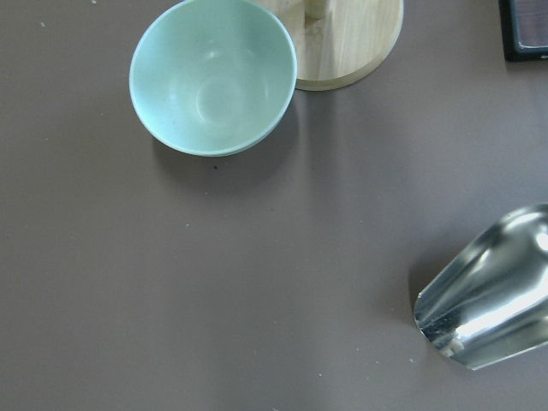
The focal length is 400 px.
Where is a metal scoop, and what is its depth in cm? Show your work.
Location: (482, 312)
Opposite edges: (481, 234), (481, 366)
Size in pixels = 366 - 234 = 132 px
Physical size ≈ 10.5 cm
Distance from the camera = focal length * physical size / size in pixels = 400 * 10.5 / 132 = 31.8 cm
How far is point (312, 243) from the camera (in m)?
0.34
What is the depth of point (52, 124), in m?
0.38
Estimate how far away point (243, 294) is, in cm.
34.5
